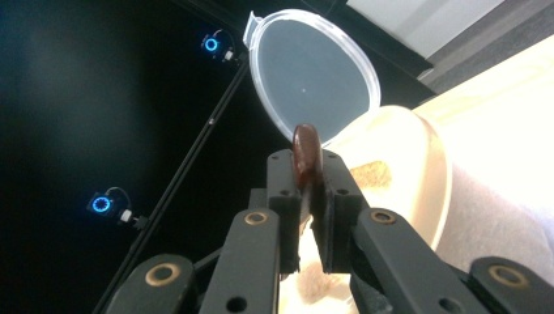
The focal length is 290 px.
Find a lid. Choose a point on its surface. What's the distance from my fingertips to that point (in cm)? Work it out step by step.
Where the fingertips would meet: pixel (298, 173), depth ≈ 11.2 cm
Lid: pixel (314, 76), depth ≈ 24.6 cm
Ahead = object depth - fingertip depth = 24.6 - 11.2 = 13.4 cm
Right of the fingertips ≈ 2.4 cm
Down from the fingertips ≈ -7.6 cm
Total distance = sqrt(ahead^2 + right^2 + down^2) = sqrt(13.4^2 + 2.4^2 + (-7.6)^2) = 15.6 cm
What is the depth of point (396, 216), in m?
0.070
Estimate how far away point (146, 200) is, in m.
1.139
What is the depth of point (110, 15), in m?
1.230
